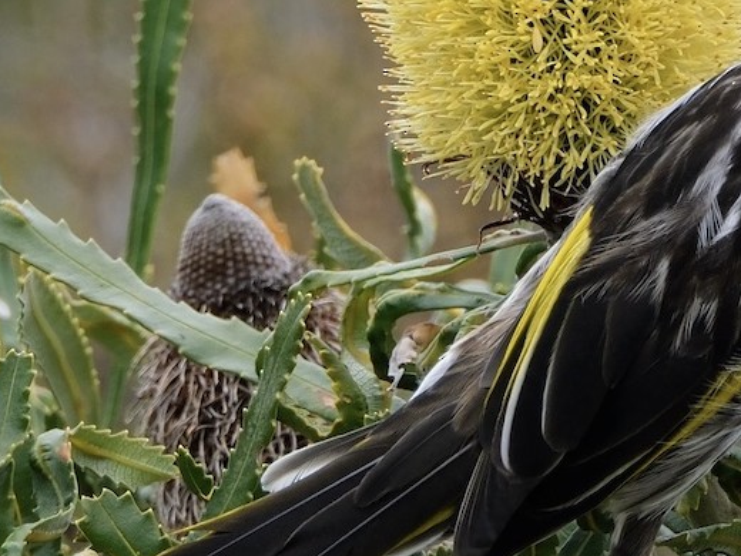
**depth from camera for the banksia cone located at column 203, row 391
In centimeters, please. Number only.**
44.0

